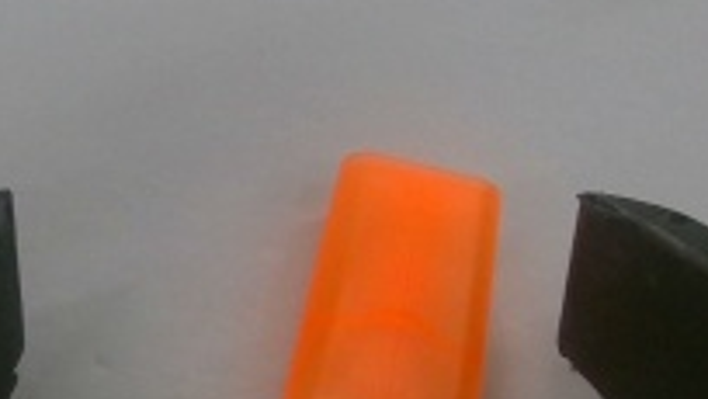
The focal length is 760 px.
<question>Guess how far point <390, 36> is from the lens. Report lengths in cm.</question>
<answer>14.8 cm.</answer>
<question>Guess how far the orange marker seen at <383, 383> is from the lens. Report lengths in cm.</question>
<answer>9.5 cm.</answer>
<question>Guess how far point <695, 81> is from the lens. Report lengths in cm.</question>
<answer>15.4 cm.</answer>
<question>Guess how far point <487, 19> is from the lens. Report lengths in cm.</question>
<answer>15.4 cm.</answer>
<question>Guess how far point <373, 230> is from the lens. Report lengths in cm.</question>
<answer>10.6 cm.</answer>
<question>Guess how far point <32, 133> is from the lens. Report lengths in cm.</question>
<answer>12.4 cm.</answer>
